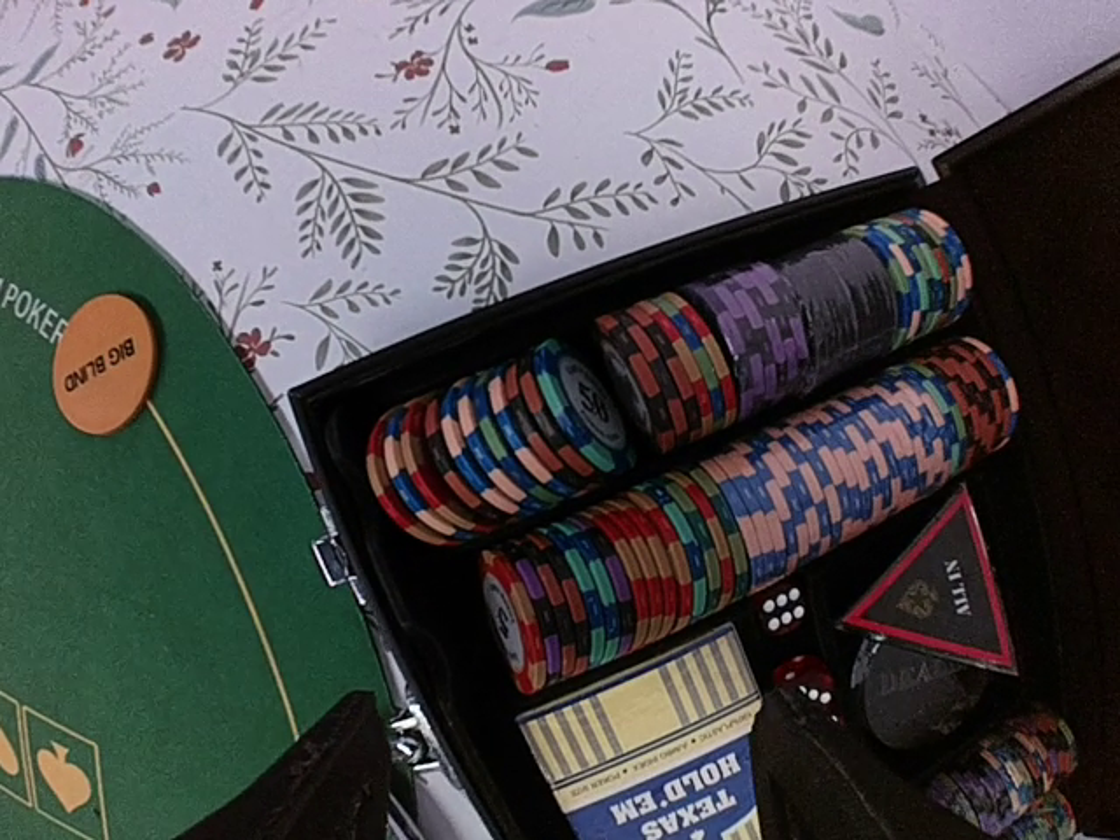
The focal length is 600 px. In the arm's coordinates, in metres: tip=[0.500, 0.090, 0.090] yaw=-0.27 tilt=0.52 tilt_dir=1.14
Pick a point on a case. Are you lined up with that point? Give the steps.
Case: pixel (1028, 191)
Going straight down, the gripper lands at: (555, 654)
Gap right in the picture ≈ 0.140 m
Gap up in the picture ≈ 0.118 m
Picture right, in the arm's axes = (cos(yaw), sin(yaw)) = (cos(-0.27), sin(-0.27)) = (0.964, -0.267)
Picture up, in the arm's axes = (-sin(yaw), cos(yaw)) = (0.267, 0.964)
Move = gap right × picture right + gap up × picture up = 0.140 × (0.964, -0.267) + 0.118 × (0.267, 0.964) = (0.166, 0.076) m
New position = tip + move = (0.500, 0.090) + (0.166, 0.076) = (0.666, 0.166) m
Length of the move = √(0.166² + 0.076²) = 0.183 m
Lined up (within 0.02 m)? 0.183 ≥ 0.02, so no
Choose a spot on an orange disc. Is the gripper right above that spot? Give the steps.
Orange disc: pixel (107, 354)
Going straight down, the gripper lands at: (555, 654)
Gap right in the picture ≈ -0.150 m
Gap up in the picture ≈ 0.083 m
Picture right, in the arm's axes = (cos(yaw), sin(yaw)) = (cos(-0.27), sin(-0.27)) = (0.964, -0.267)
Picture up, in the arm's axes = (-sin(yaw), cos(yaw)) = (0.267, 0.964)
Move = gap right × picture right + gap up × picture up = -0.150 × (0.964, -0.267) + 0.083 × (0.267, 0.964) = (-0.122, 0.120) m
New position = tip + move = (0.500, 0.090) + (-0.122, 0.120) = (0.378, 0.210) m
Length of the move = √((-0.122)² + 0.120²) = 0.171 m
Lined up (within 0.02 m)? 0.171 ≥ 0.02, so no
